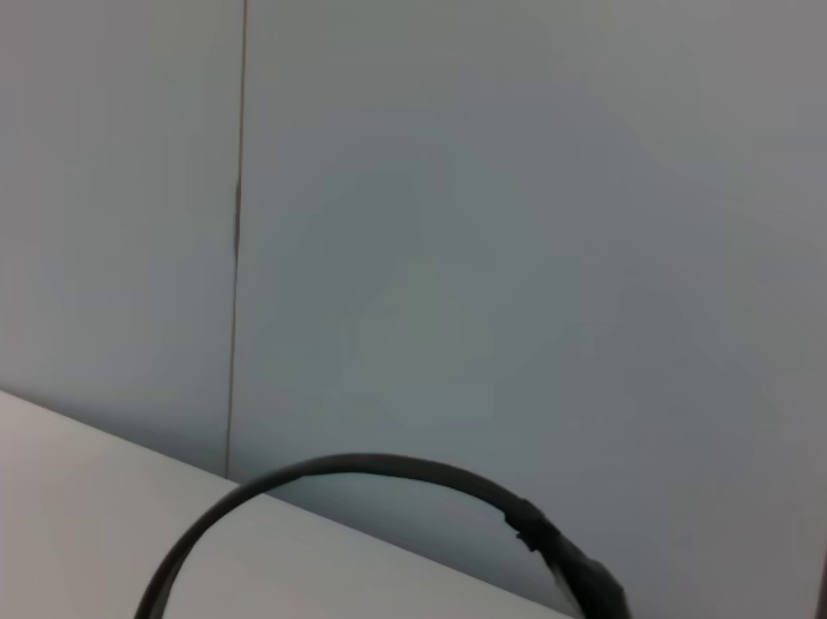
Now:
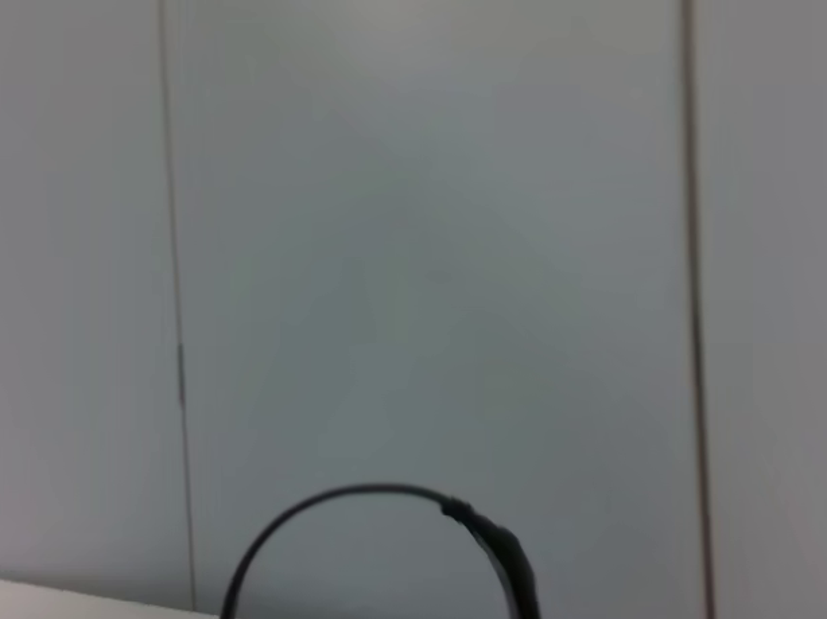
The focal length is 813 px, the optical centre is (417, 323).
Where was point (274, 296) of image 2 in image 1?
[350, 144]
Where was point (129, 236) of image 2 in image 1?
[196, 47]
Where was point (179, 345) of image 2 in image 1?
[238, 185]
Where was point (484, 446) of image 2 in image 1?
[572, 360]
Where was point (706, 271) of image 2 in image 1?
out of view
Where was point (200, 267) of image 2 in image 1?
[270, 96]
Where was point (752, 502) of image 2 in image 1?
out of view
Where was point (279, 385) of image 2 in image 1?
[343, 249]
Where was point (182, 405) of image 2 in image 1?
[234, 254]
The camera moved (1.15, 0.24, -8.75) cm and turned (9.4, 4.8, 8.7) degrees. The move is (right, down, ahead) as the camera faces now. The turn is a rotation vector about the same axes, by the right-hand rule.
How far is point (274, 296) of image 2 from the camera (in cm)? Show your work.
Match in image 1: (350, 144)
Lens distortion: small
With the camera's turn undone = (350, 144) rotated by (-9.4, -4.8, -8.7) degrees = (267, 296)
Shift in x = 267 - 274 = -7 px, too small to triangulate
Depth ≈ 59.5 cm
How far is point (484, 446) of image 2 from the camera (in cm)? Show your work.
Match in image 1: (572, 360)
Lens distortion: small
With the camera's turn undone = (572, 360) rotated by (-9.4, -4.8, -8.7) degrees = (519, 475)
Shift in x = 519 - 484 = 35 px
Pixels from centre = 519 - 417 = 102 px
Depth = (focal length · move right - pixels from centre · move ahead) / shift = (813 · 1.15 - 102 · (-8.75)) / 35 = (934.95 - (-892.5)) / 35 = 1827.45 / 35 = 52.2 cm
